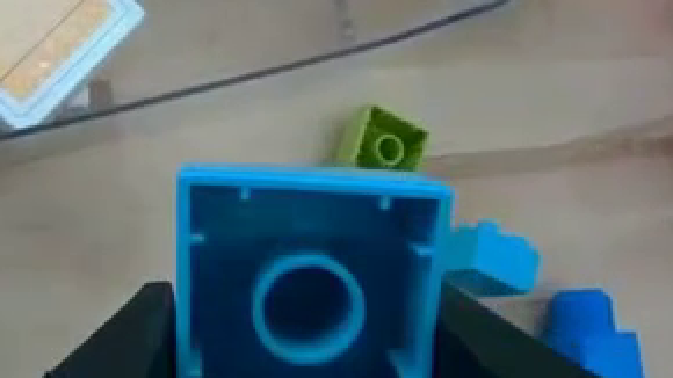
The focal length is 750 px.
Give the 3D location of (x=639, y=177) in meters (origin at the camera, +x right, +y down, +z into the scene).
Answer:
(0.155, -0.006, 0.419)

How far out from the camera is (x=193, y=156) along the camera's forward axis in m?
0.314

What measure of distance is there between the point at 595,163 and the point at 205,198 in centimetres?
34.8

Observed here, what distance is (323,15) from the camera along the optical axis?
1.156 feet

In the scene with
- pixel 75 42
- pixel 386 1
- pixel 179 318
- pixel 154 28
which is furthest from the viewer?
pixel 386 1

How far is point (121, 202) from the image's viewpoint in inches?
11.70

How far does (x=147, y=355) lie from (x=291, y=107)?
10.45 inches

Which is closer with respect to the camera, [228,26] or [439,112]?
[228,26]

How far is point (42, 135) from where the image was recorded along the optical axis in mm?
287

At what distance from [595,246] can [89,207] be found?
0.251 meters

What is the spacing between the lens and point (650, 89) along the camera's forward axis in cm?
43.4

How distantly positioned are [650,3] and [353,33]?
0.622 feet

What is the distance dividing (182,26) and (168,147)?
0.055 metres

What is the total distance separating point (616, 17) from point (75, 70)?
1.000 feet

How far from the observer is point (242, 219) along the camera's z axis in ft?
0.312

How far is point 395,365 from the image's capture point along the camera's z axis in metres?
0.099

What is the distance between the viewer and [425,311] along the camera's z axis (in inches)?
3.68

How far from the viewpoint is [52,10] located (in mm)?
254

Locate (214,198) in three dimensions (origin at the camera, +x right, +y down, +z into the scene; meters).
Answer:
(-0.016, 0.001, 0.093)

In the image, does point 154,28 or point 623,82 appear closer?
point 154,28

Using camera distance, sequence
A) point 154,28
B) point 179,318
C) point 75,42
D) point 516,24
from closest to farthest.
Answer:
point 179,318, point 75,42, point 154,28, point 516,24

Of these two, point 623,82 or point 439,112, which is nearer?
point 439,112

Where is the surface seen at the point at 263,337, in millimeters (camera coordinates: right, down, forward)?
(-9, 19, 94)
